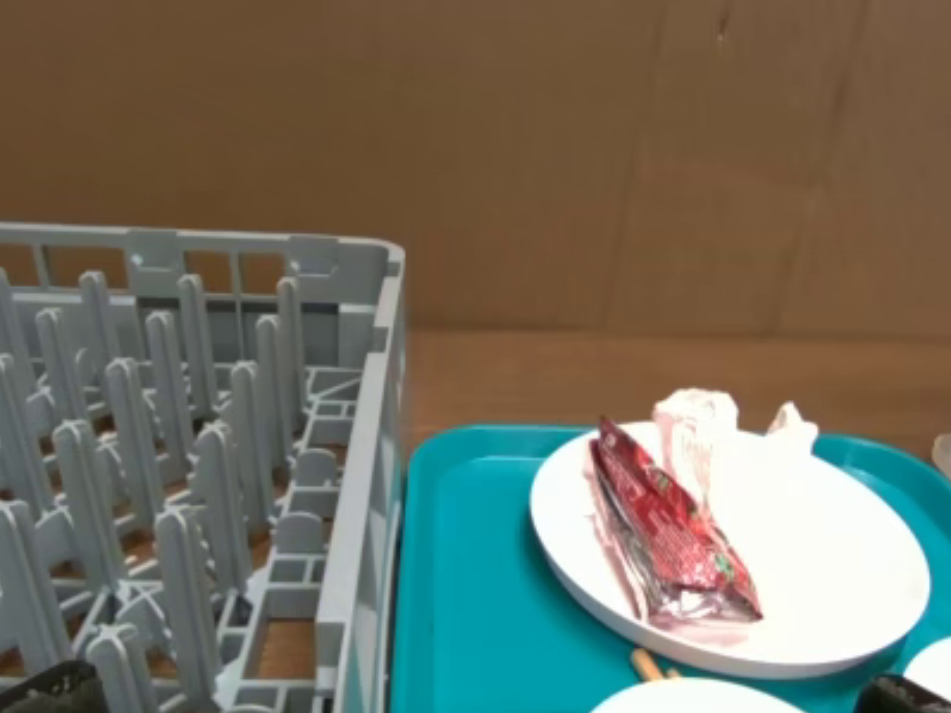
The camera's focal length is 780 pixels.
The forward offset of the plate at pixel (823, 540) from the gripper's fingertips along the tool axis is 26.4 centimetres.
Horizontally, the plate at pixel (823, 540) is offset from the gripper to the right.
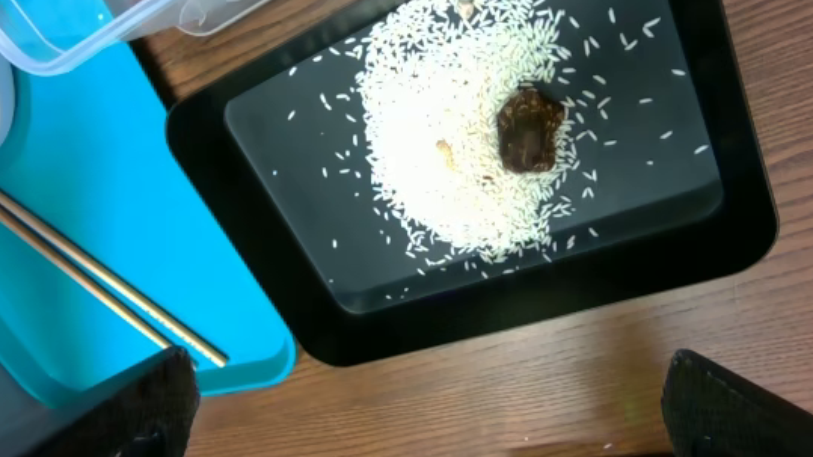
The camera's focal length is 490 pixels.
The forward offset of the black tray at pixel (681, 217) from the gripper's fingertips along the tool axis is 16.6 centimetres.
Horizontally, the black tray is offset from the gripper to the right.
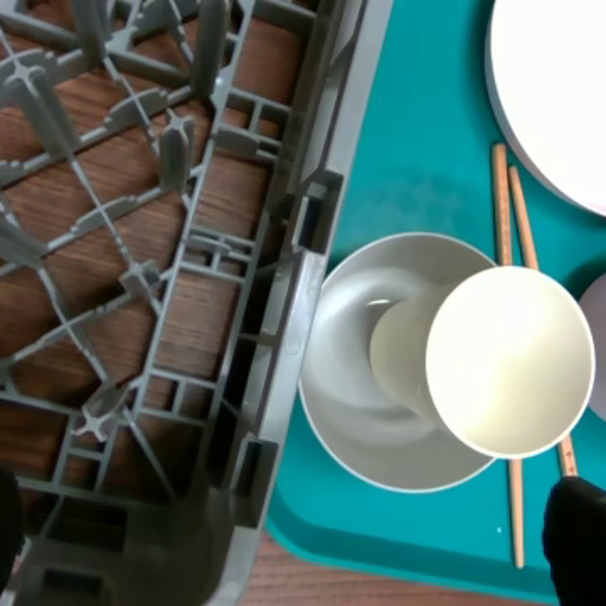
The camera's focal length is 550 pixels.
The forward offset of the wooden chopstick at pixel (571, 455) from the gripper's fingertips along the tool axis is 17.5 centimetres.
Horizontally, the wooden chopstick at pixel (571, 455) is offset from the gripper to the right.
